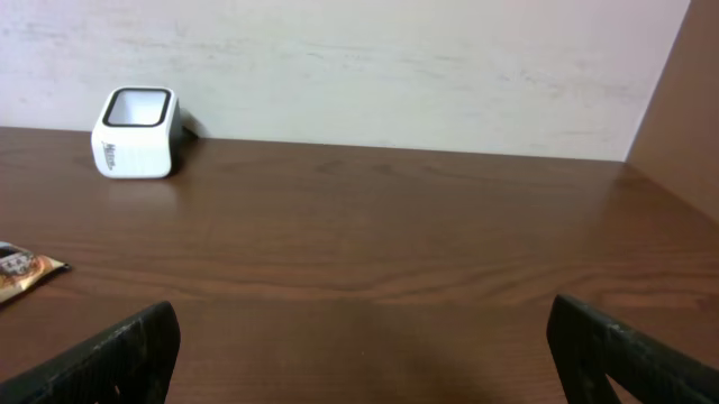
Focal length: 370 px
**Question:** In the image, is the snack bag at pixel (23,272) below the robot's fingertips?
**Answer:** no

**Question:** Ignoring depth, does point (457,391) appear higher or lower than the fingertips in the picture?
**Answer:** lower

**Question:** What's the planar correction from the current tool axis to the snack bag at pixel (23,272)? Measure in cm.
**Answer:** left: 26.8 cm, down: 10.1 cm

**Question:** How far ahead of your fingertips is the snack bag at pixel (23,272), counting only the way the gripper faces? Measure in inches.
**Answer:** about 6.5 in

